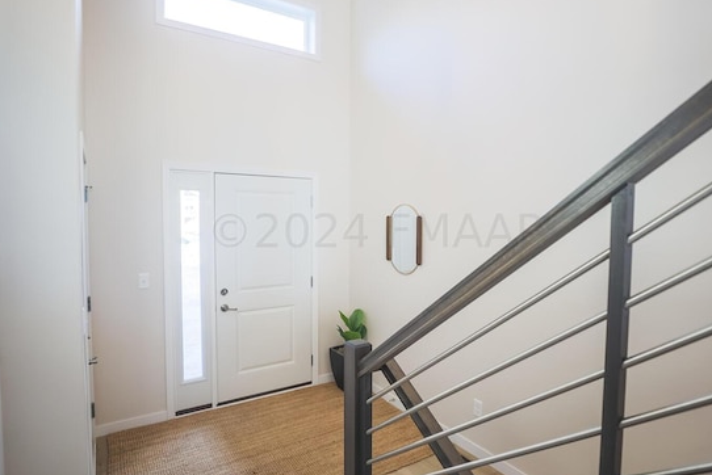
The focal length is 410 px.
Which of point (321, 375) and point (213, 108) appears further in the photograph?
point (321, 375)

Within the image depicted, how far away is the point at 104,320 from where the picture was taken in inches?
126

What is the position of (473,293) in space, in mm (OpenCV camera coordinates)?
(288, 135, 975)

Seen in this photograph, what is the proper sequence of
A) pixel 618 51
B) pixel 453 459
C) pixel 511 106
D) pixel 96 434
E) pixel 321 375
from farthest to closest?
1. pixel 321 375
2. pixel 96 434
3. pixel 511 106
4. pixel 618 51
5. pixel 453 459

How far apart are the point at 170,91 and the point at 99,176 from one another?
2.83ft

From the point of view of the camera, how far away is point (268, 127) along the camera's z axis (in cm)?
374

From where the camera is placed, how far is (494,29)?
8.47ft

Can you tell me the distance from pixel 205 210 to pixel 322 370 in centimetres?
193

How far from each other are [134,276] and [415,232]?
7.36 feet

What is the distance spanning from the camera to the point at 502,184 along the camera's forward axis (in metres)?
2.57

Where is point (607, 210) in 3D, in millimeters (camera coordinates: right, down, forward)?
(1288, -138, 1997)

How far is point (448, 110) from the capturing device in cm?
296

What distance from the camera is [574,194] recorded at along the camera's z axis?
744 millimetres

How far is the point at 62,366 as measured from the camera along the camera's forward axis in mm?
1745

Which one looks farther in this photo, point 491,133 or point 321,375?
point 321,375

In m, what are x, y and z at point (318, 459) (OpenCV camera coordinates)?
(-0.24, 1.50, 2.79)

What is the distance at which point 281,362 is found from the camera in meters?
3.93

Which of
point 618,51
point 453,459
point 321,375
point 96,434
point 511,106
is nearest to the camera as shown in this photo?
point 453,459

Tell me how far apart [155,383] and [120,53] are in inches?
102

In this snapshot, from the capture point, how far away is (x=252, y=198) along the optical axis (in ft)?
12.1

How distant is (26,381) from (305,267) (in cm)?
245

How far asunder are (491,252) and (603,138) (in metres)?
0.95

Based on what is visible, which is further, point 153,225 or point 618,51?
point 153,225
